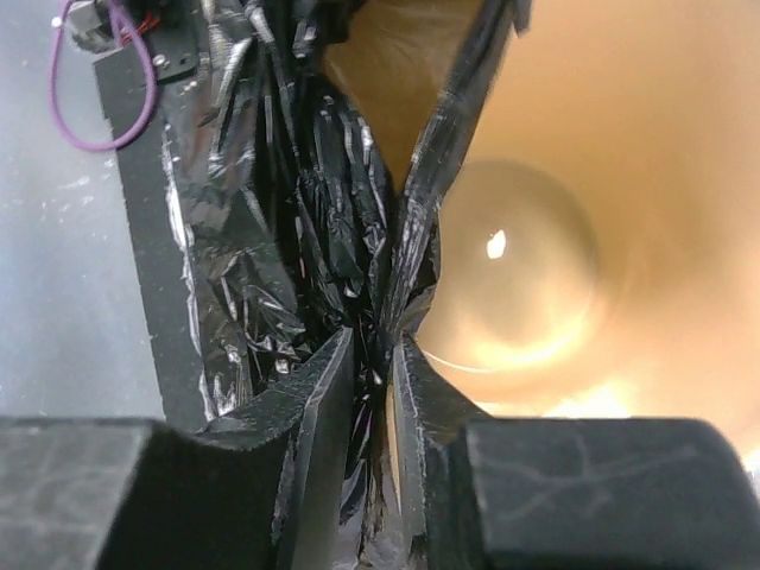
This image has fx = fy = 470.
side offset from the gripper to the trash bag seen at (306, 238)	left by 20 mm
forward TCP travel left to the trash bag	21 mm
